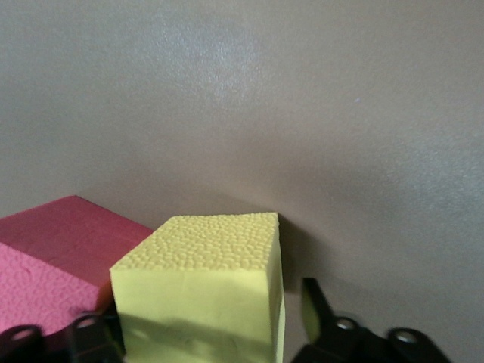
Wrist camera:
What left-right shift would put the TCP in line with the small yellow matte foam cube near (199, 296) (inches)?
left 0.2 inches
